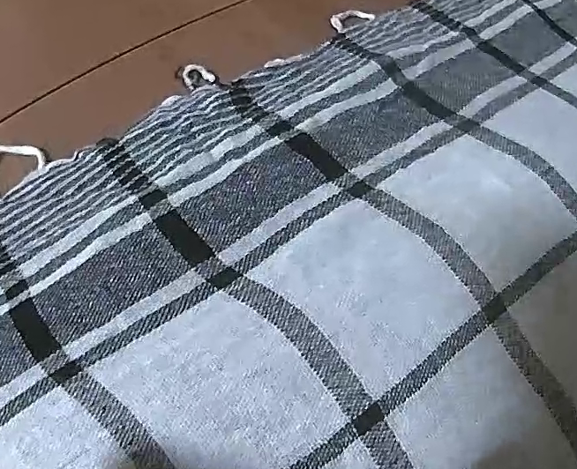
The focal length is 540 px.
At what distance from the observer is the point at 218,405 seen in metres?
0.14

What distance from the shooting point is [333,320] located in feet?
0.50

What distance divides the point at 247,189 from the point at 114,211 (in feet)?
0.14

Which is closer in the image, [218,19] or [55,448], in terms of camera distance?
[55,448]

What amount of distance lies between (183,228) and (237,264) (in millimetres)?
21

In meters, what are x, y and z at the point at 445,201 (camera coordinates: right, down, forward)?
(0.052, -0.012, 0.175)

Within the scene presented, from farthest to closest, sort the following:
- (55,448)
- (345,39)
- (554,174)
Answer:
(345,39) > (554,174) > (55,448)

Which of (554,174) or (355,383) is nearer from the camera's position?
(355,383)

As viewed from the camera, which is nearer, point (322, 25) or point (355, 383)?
point (355, 383)

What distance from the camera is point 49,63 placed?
0.731 ft

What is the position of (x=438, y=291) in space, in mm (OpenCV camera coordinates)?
(45, 16, 158)

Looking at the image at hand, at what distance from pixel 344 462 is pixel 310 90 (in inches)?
5.20

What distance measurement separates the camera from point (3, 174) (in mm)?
188

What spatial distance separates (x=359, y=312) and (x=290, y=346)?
0.02 metres

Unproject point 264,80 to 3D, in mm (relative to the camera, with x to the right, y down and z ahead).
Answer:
(-8, -60, 205)

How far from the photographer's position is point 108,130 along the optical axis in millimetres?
198

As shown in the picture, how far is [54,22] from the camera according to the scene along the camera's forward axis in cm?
24.1

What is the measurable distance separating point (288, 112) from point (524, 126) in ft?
0.30

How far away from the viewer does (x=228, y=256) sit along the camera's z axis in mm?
164

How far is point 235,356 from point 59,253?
6.8 cm

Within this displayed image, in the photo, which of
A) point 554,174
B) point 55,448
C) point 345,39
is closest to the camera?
point 55,448

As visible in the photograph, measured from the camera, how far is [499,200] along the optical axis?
176 mm

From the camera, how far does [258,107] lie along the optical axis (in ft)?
0.64
